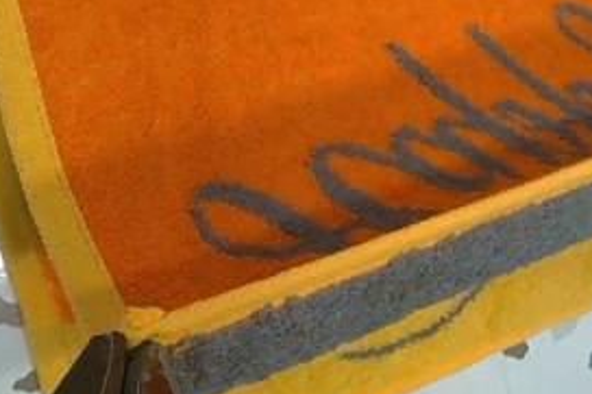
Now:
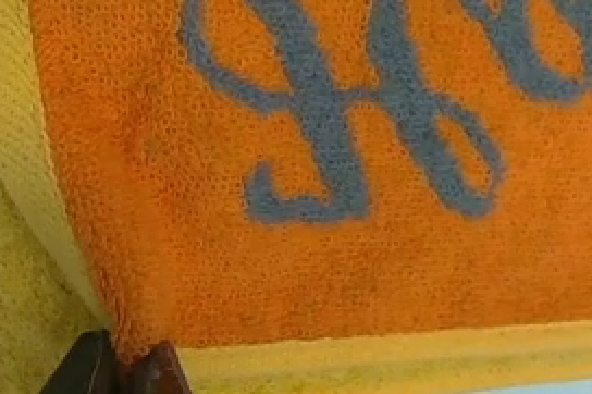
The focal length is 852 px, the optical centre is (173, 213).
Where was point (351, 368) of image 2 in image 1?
out of view
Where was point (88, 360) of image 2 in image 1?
on the gripper
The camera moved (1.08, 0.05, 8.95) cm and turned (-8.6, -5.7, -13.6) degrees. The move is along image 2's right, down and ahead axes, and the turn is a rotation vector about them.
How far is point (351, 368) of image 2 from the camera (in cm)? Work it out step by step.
In image 1: out of view, so can't triangulate
Depth ≈ 16.9 cm
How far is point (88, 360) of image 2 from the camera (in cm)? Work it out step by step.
In image 1: it moves with the camera, so can't triangulate
Depth ≈ 12.8 cm
